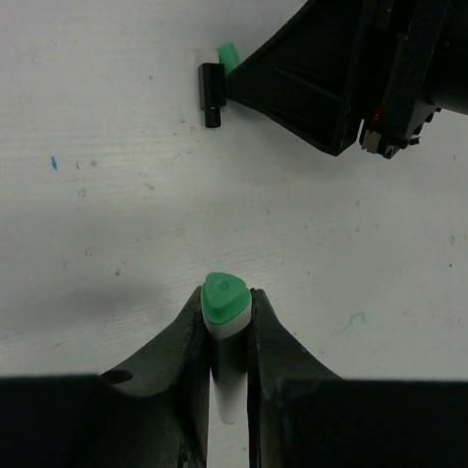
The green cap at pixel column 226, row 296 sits 0.096 m from the camera.
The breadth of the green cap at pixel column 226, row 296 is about 0.013 m.
